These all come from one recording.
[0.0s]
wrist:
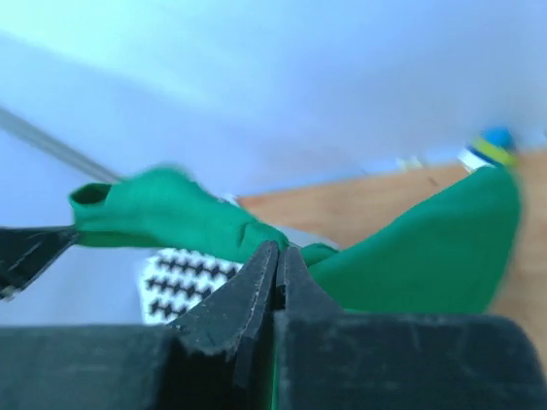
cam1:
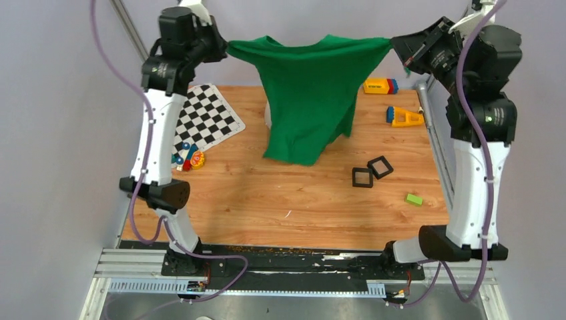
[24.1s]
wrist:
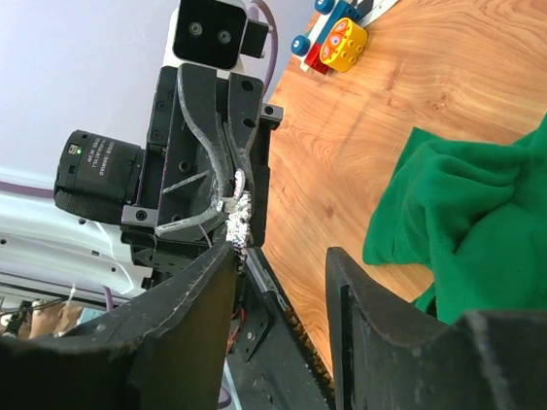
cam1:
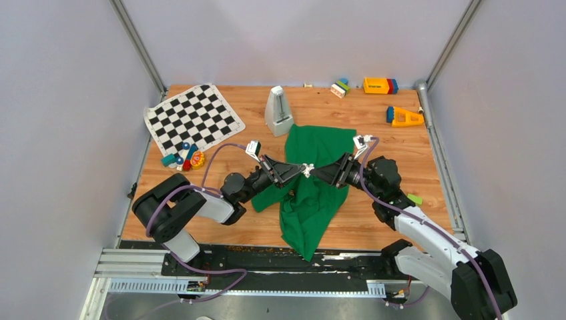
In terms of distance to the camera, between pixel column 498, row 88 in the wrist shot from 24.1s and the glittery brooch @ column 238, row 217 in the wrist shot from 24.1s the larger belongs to pixel column 498, row 88 in the wrist shot from 24.1s.
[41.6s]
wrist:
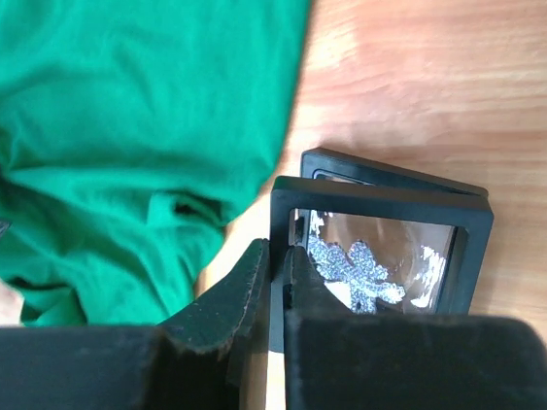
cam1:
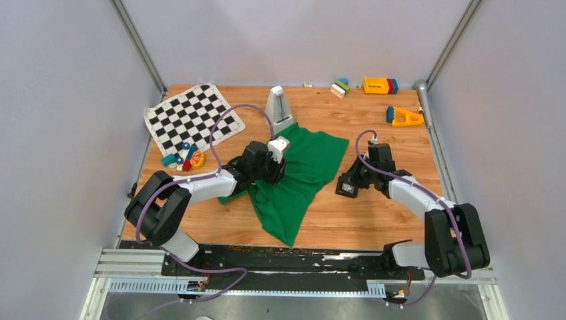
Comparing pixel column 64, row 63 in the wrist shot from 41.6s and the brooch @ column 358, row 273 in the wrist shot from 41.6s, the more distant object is pixel column 64, row 63 in the wrist shot from 41.6s.
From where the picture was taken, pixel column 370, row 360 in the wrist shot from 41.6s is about 3.2 cm away.
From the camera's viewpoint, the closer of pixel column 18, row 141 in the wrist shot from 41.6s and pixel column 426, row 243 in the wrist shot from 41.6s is pixel column 426, row 243 in the wrist shot from 41.6s.
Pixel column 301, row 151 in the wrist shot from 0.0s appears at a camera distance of 79.4 cm.
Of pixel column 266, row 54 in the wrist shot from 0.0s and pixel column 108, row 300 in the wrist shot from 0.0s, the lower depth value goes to pixel column 266, row 54 in the wrist shot from 0.0s.
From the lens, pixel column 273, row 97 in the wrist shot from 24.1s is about 74.9 cm away.
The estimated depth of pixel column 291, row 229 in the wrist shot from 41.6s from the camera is 13.9 cm.
